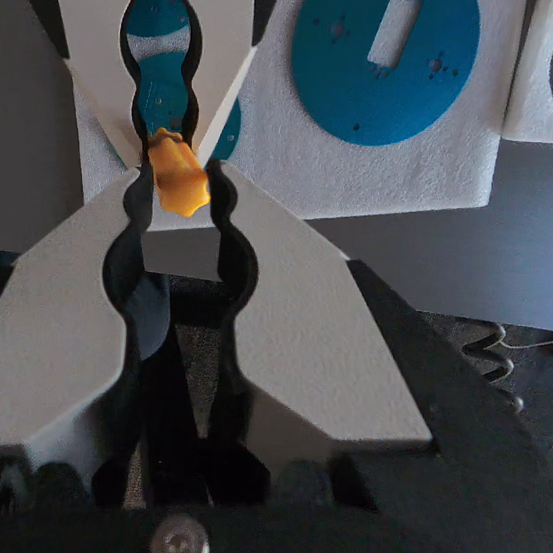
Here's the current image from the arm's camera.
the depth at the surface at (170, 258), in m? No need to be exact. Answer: ~0.32 metres
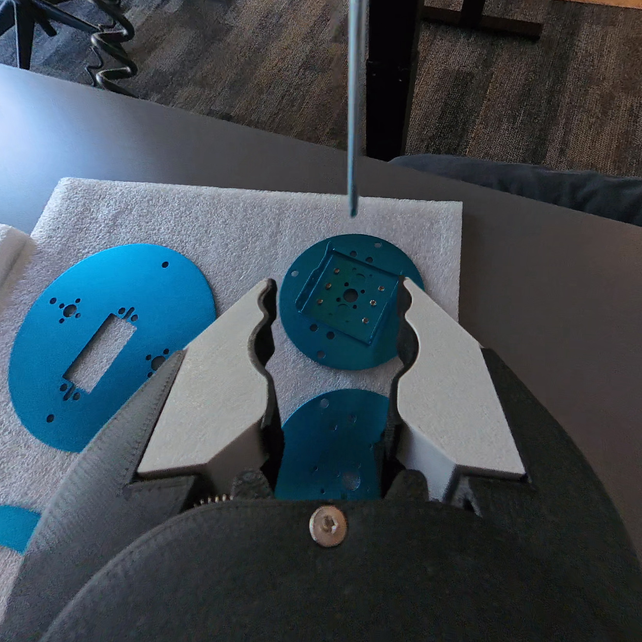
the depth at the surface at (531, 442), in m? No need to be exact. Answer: ~0.06 metres
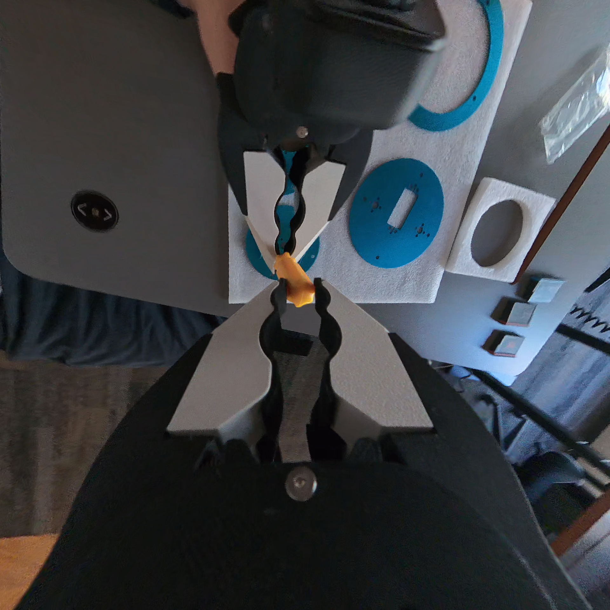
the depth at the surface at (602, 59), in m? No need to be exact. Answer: ~0.28 metres
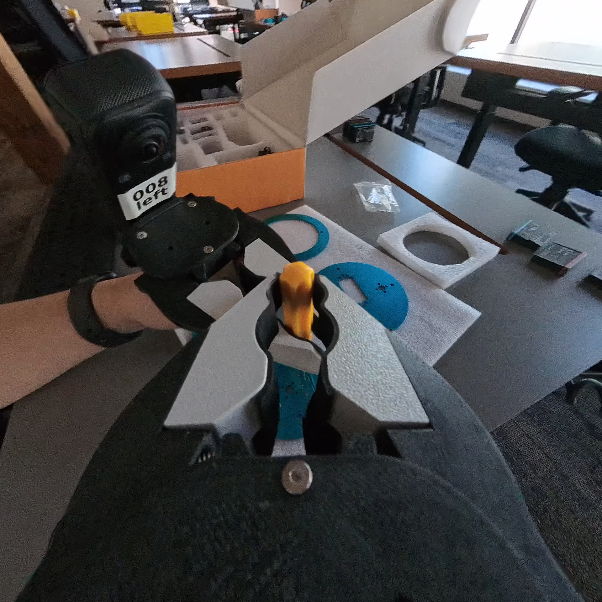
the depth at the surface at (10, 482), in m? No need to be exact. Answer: ~0.19 metres
